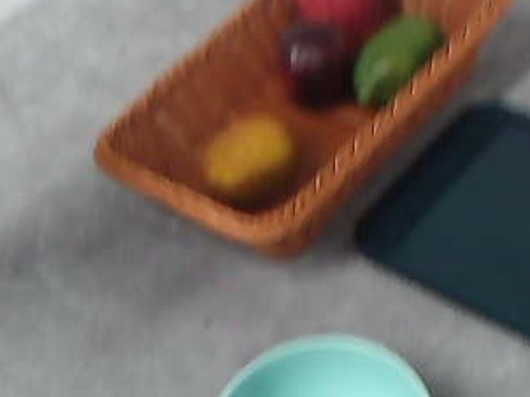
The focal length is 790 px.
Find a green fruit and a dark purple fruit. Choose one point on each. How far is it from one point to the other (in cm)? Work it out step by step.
Green fruit: pixel (395, 57), depth ≈ 54.7 cm
Dark purple fruit: pixel (316, 60), depth ≈ 56.4 cm
Gap across the image ≈ 5.4 cm
Depth gap = 56.4 - 54.7 = 1.7 cm
Distance = √(gap across the image² + depth gap²) = √(5.4² + 1.7²) = 5.7 cm
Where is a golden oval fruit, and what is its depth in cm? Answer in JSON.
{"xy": [250, 155], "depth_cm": 53.6}
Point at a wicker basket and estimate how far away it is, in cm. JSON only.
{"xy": [169, 123], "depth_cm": 59.4}
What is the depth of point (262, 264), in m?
0.542
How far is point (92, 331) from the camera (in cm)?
54.5
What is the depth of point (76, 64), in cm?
74.3
